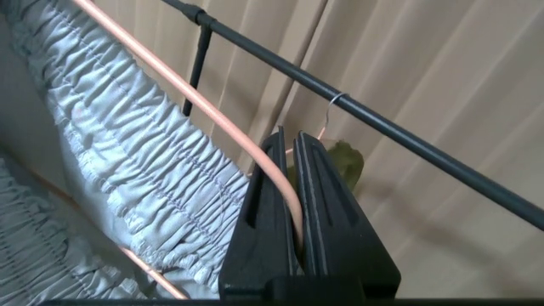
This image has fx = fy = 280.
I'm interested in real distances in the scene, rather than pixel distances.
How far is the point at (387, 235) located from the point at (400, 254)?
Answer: around 6.2 cm
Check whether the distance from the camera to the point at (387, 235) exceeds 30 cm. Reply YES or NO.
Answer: YES
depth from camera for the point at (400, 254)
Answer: around 70.7 cm
